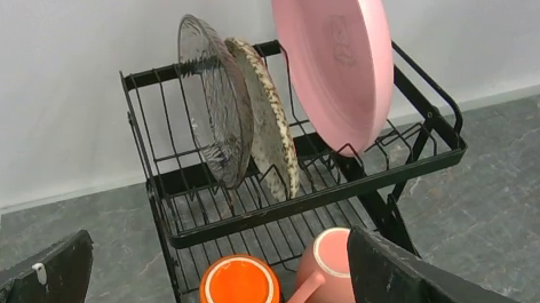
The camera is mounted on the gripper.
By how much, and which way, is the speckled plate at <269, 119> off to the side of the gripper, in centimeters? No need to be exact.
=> Right by 4 cm.
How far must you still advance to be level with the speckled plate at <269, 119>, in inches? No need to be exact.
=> Approx. 7 in.
